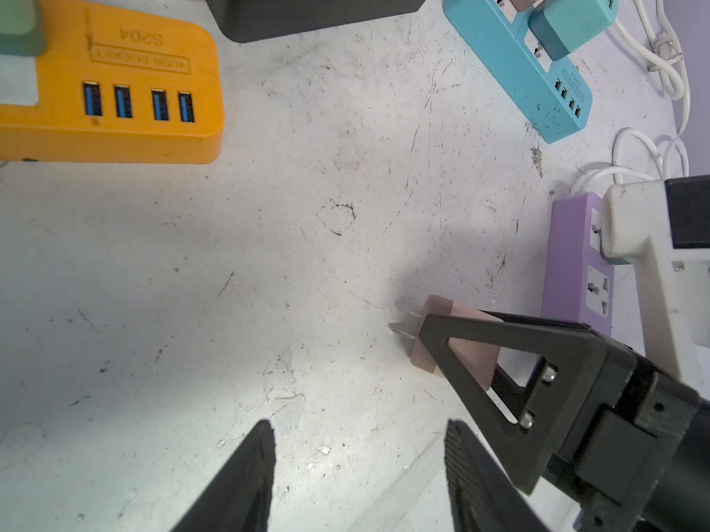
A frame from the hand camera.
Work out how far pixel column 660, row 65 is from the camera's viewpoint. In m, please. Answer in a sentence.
In camera coordinates, pixel column 660, row 65 has a depth of 0.389 m.
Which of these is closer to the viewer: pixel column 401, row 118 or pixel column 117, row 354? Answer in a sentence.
In the comparison between pixel column 401, row 118 and pixel column 117, row 354, the closer to the camera is pixel column 117, row 354.
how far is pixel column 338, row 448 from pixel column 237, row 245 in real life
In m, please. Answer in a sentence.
Pixel column 237, row 245 and pixel column 338, row 448 are 0.119 m apart.
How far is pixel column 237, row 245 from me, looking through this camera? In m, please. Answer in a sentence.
As far as I can tell, pixel column 237, row 245 is 0.173 m from the camera.
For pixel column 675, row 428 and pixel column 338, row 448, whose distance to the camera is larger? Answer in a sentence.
Comparing pixel column 675, row 428 with pixel column 338, row 448, the object at greater depth is pixel column 338, row 448.
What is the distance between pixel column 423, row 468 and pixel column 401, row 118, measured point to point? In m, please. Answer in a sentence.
The estimated distance from pixel column 401, row 118 to pixel column 423, row 468 is 0.220 m.
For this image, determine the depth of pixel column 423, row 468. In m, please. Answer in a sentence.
Pixel column 423, row 468 has a depth from the camera of 0.212 m.
